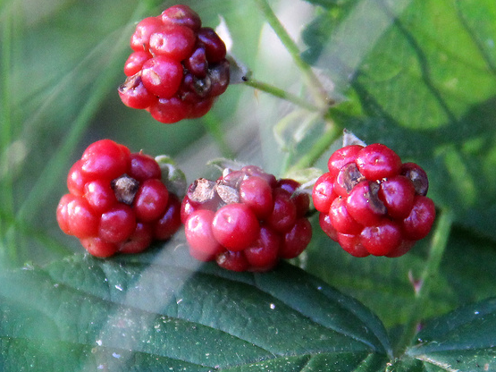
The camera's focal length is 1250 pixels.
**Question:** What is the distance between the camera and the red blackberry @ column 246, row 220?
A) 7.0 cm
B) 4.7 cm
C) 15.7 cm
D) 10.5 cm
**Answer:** D) 10.5 cm

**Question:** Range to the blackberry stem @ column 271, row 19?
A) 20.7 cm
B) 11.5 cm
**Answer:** B) 11.5 cm

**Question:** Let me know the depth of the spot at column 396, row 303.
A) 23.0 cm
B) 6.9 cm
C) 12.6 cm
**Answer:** C) 12.6 cm

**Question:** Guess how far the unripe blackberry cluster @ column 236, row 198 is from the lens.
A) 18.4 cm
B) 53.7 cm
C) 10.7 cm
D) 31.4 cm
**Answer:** C) 10.7 cm

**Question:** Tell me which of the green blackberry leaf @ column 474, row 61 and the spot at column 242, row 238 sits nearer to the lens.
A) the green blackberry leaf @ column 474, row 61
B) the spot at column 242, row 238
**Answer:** B) the spot at column 242, row 238

